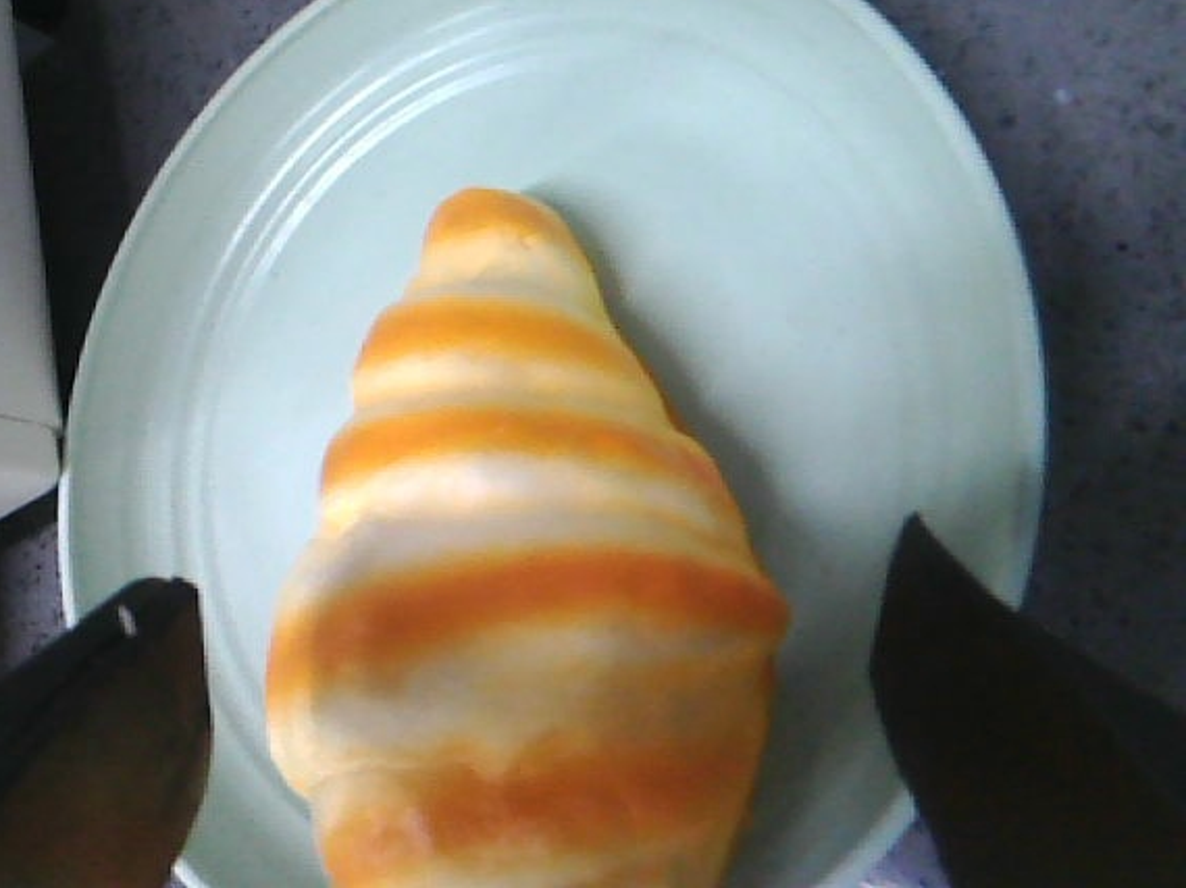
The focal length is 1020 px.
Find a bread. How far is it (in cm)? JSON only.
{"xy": [531, 622], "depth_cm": 12.8}
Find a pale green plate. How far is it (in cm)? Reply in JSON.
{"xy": [777, 190], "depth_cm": 18.5}
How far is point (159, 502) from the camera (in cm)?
23.4
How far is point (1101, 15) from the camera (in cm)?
17.3
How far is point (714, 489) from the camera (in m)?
0.15
